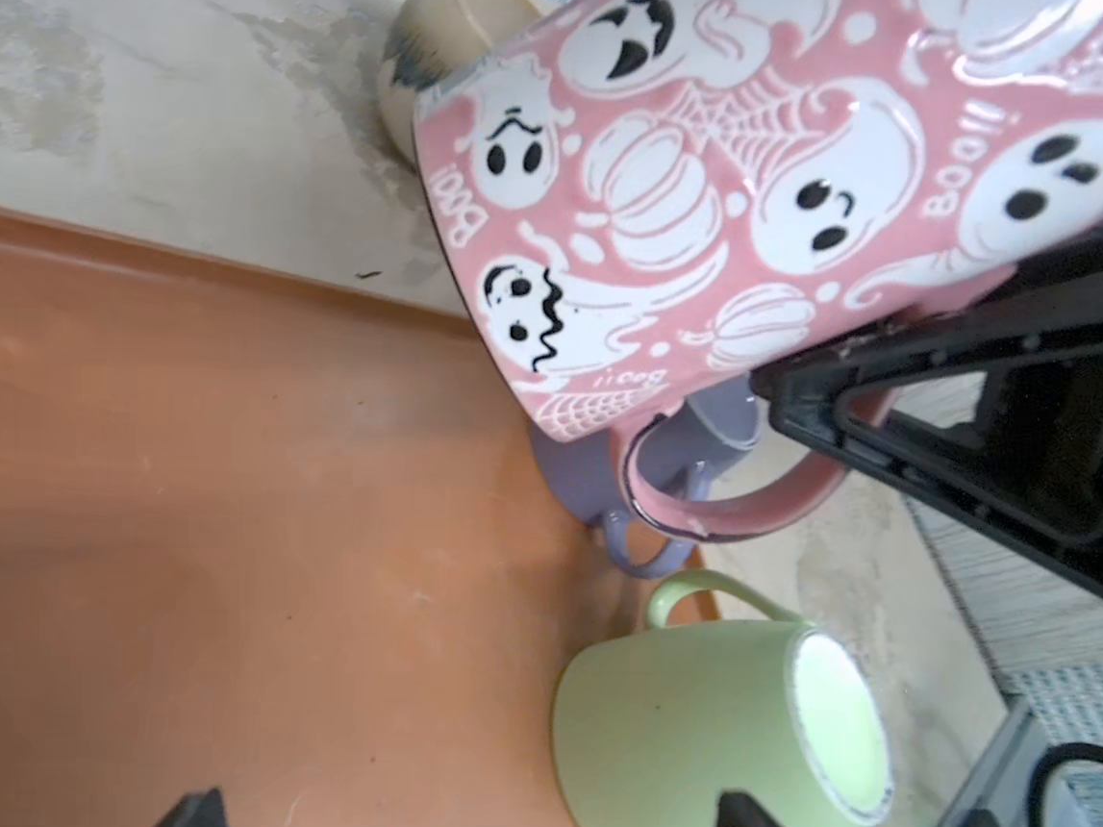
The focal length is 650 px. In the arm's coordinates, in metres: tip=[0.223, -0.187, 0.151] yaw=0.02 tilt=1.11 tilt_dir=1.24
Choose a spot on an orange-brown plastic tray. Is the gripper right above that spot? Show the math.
Orange-brown plastic tray: at (170, 539)
Spot straight below the gripper: (192, 790)
Gap right in the image ~ -0.021 m
Gap up in the image ~ 0.068 m
Image right, in the arm's axes = (cos(yaw), sin(yaw)) = (cos(0.02), sin(0.02)) = (1.000, 0.020)
Image up, in the arm's axes = (-sin(yaw), cos(yaw)) = (-0.020, 1.000)
Move = gap right * image right + gap up * image up = -0.021 * (1.000, 0.020) + 0.068 * (-0.020, 1.000) = (-0.022, 0.068) m
Target = tip + move = (0.223, -0.187) + (-0.022, 0.068) = (0.201, -0.119) m
Distance to move = sqrt((-0.022)**2 + 0.068**2) = 0.071 m
Lined up (within 0.02 m)? 0.071 >= 0.02, so no
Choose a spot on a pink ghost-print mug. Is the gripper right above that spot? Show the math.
Pink ghost-print mug: at (856, 94)
Spot straight below the gripper: (192, 790)
Gap right in the image ~ 0.030 m
Gap up in the image ~ 0.088 m
Image right, in the arm's axes = (cos(yaw), sin(yaw)) = (cos(0.02), sin(0.02)) = (1.000, 0.020)
Image up, in the arm's axes = (-sin(yaw), cos(yaw)) = (-0.020, 1.000)
Move = gap right * image right + gap up * image up = 0.030 * (1.000, 0.020) + 0.088 * (-0.020, 1.000) = (0.028, 0.089) m
Target = tip + move = (0.223, -0.187) + (0.028, 0.089) = (0.251, -0.098) m
Distance to move = sqrt(0.028**2 + 0.089**2) = 0.093 m
Lined up (within 0.02 m)? 0.093 >= 0.02, so no
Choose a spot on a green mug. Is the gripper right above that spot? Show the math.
Green mug: at (689, 712)
Spot straight below the gripper: (192, 790)
Gap right in the image ~ 0.148 m
Gap up in the image ~ 0.022 m
Image right, in the arm's axes = (cos(yaw), sin(yaw)) = (cos(0.02), sin(0.02)) = (1.000, 0.020)
Image up, in the arm's axes = (-sin(yaw), cos(yaw)) = (-0.020, 1.000)
Move = gap right * image right + gap up * image up = 0.148 * (1.000, 0.020) + 0.022 * (-0.020, 1.000) = (0.148, 0.025) m
Target = tip + move = (0.223, -0.187) + (0.148, 0.025) = (0.371, -0.162) m
Distance to move = sqrt(0.148**2 + 0.025**2) = 0.150 m
Lined up (within 0.02 m)? 0.150 >= 0.02, so no
